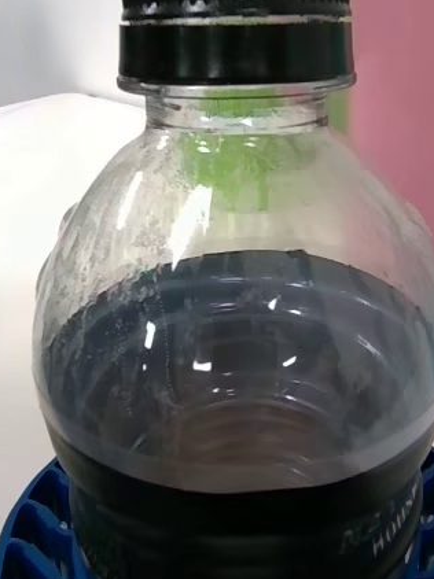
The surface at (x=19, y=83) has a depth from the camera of one hundred fourteen centimetres.
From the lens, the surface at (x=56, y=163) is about sixty-five centimetres away.
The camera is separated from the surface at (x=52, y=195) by fifty-six centimetres.
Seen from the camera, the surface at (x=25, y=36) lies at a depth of one hundred three centimetres.
